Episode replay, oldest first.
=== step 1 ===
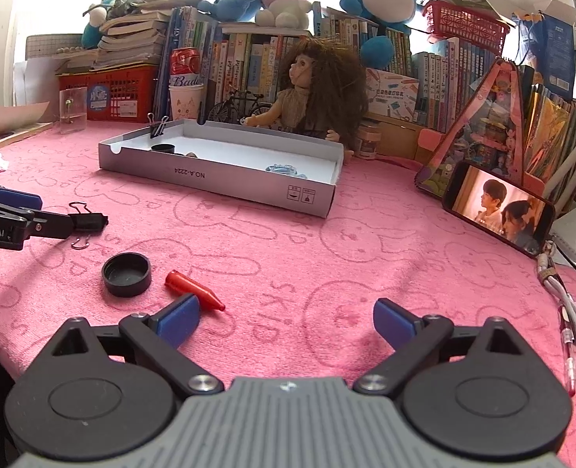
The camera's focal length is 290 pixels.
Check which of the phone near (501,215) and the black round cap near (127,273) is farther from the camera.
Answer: Between the phone near (501,215) and the black round cap near (127,273), the more distant from the lens is the phone.
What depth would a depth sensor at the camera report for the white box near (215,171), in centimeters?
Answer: Along the camera's viewing axis, the white box near (215,171) is 28.7 centimeters out.
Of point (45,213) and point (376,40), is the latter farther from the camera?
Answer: yep
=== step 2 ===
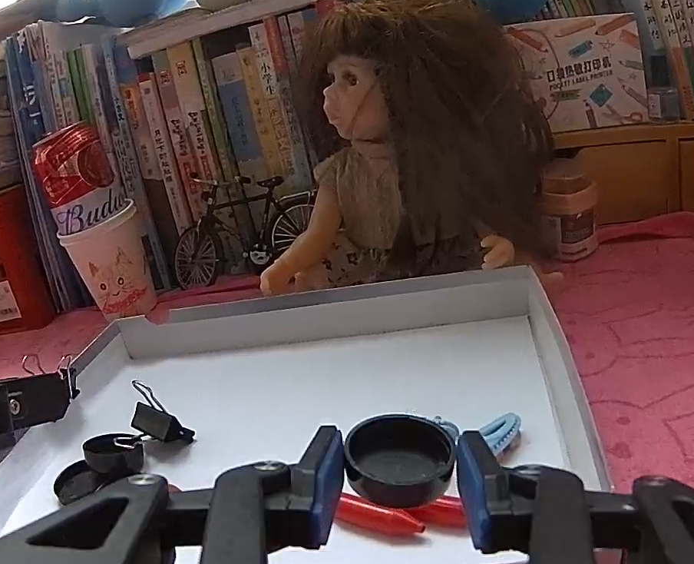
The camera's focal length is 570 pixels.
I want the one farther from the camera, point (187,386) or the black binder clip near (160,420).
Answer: Looking at point (187,386) and the black binder clip near (160,420), the one further back is point (187,386).
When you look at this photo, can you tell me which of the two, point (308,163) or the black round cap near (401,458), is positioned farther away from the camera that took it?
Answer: As for point (308,163) and the black round cap near (401,458), the farther away is point (308,163).
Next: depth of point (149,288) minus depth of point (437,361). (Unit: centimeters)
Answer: From the viewpoint, point (149,288) is farther than point (437,361) by approximately 19.0 centimeters.
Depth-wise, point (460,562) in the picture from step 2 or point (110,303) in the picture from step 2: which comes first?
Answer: Looking at point (460,562) in the picture from step 2 and point (110,303) in the picture from step 2, what sits nearer the lens is point (460,562) in the picture from step 2.
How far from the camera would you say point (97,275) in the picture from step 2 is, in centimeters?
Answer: In camera coordinates, point (97,275) in the picture from step 2 has a depth of 47.6 centimeters.
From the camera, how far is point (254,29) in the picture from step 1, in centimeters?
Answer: Along the camera's viewing axis, point (254,29) in the picture from step 1 is 53.7 centimeters out.
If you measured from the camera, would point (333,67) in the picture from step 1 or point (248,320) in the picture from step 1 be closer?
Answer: The nearer to the camera, of point (333,67) in the picture from step 1 and point (248,320) in the picture from step 1, is point (248,320) in the picture from step 1.
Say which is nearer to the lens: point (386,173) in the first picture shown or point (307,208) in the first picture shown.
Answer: The nearer to the camera, of point (386,173) in the first picture shown and point (307,208) in the first picture shown, is point (307,208) in the first picture shown.
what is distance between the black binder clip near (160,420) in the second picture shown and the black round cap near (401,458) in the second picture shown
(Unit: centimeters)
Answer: The distance separating the black binder clip near (160,420) in the second picture shown and the black round cap near (401,458) in the second picture shown is roughly 18.4 centimeters.
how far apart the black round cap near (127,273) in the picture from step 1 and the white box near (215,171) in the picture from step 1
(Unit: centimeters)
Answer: Measured in 3D, the distance from the black round cap near (127,273) in the picture from step 1 to the white box near (215,171) in the picture from step 1 is 15.1 centimeters.
